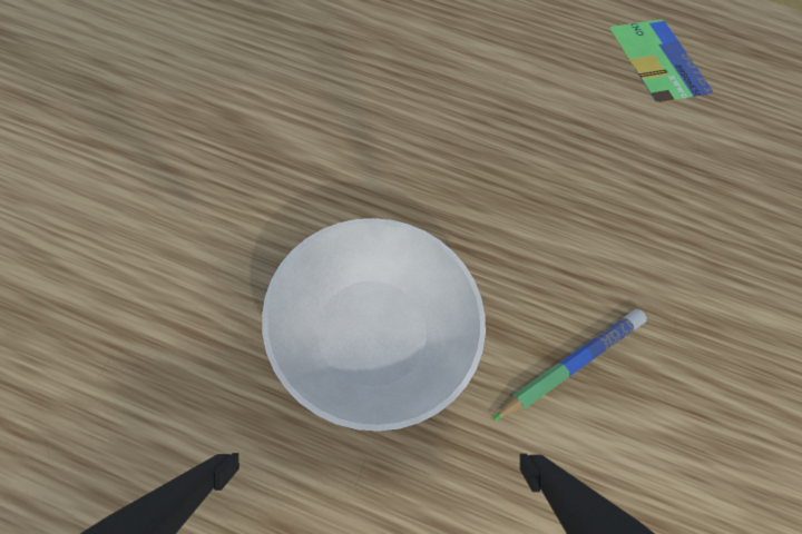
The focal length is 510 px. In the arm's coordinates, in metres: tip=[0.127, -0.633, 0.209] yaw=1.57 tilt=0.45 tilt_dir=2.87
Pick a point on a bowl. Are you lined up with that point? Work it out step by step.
Bowl: at (373, 324)
Spot straight below the gripper: (361, 480)
Gap right in the picture ≈ 0.006 m
Gap up in the picture ≈ 0.086 m
Picture right, in the arm's axes = (cos(yaw), sin(yaw)) = (cos(1.57), sin(1.57)) = (0.001, 1.000)
Picture up, in the arm's axes = (-sin(yaw), cos(yaw)) = (-1.000, 0.001)
Move = gap right × picture right + gap up × picture up = 0.006 × (0.001, 1.000) + 0.086 × (-1.000, 0.001) = (-0.086, 0.006) m
Target = tip + move = (0.127, -0.633) + (-0.086, 0.006) = (0.041, -0.627) m
Distance to move = √((-0.086)² + 0.006²) = 0.086 m
Lined up (within 0.02 m)? 0.086 ≥ 0.02, so no
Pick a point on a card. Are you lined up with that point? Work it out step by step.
Card: at (661, 60)
Spot straight below the gripper: (361, 480)
Gap right in the picture ≈ 0.243 m
Gap up in the picture ≈ 0.325 m
Picture right, in the arm's axes = (cos(yaw), sin(yaw)) = (cos(1.57), sin(1.57)) = (0.001, 1.000)
Picture up, in the arm's axes = (-sin(yaw), cos(yaw)) = (-1.000, 0.001)
Move = gap right × picture right + gap up × picture up = 0.243 × (0.001, 1.000) + 0.325 × (-1.000, 0.001) = (-0.325, 0.243) m
Target = tip + move = (0.127, -0.633) + (-0.325, 0.243) = (-0.198, -0.390) m
Distance to move = √((-0.325)² + 0.243²) = 0.406 m
Lined up (within 0.02 m)? 0.406 ≥ 0.02, so no
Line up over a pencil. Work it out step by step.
Pencil: at (573, 363)
Spot straight below the gripper: (361, 480)
Gap right in the picture ≈ 0.123 m
Gap up in the picture ≈ 0.064 m
Picture right, in the arm's axes = (cos(yaw), sin(yaw)) = (cos(1.57), sin(1.57)) = (0.001, 1.000)
Picture up, in the arm's axes = (-sin(yaw), cos(yaw)) = (-1.000, 0.001)
Move = gap right × picture right + gap up × picture up = 0.123 × (0.001, 1.000) + 0.064 × (-1.000, 0.001) = (-0.064, 0.123) m
Target = tip + move = (0.127, -0.633) + (-0.064, 0.123) = (0.063, -0.510) m
Distance to move = √((-0.064)² + 0.123²) = 0.139 m
Lined up already (within 0.02 m)? 0.139 ≥ 0.02, so no
